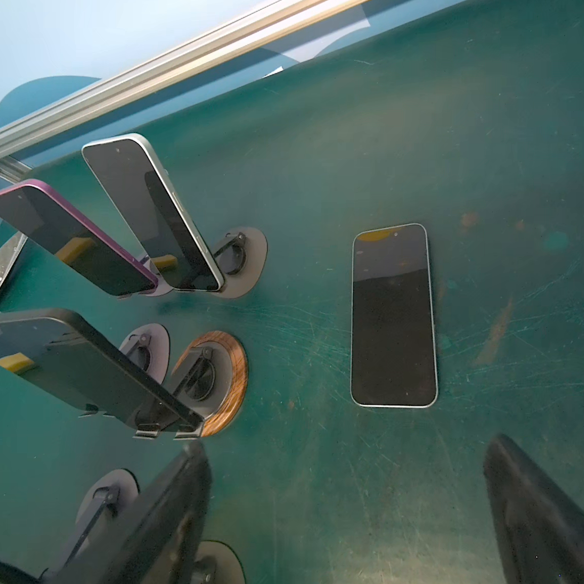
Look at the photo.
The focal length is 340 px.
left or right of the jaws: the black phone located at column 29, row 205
Left
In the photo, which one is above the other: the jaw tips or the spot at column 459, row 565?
The jaw tips
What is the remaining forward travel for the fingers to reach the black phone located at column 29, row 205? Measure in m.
~0.23 metres
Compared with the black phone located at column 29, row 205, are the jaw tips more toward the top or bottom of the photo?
Bottom
